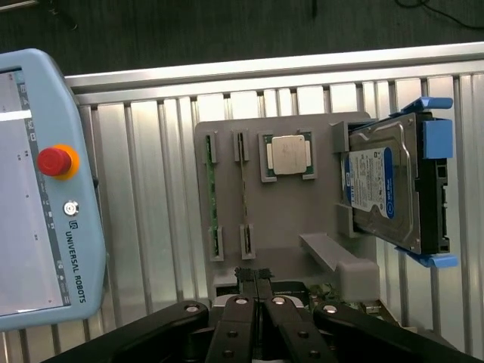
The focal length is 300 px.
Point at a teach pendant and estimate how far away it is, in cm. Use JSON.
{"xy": [45, 189], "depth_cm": 31.9}
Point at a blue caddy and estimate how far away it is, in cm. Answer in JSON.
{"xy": [437, 140], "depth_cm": 20.1}
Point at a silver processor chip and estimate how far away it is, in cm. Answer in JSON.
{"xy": [288, 156], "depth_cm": 33.9}
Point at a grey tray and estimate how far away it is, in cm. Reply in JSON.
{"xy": [302, 219], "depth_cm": 35.7}
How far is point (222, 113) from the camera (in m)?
0.356
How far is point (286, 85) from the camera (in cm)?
35.7
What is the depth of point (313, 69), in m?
0.360
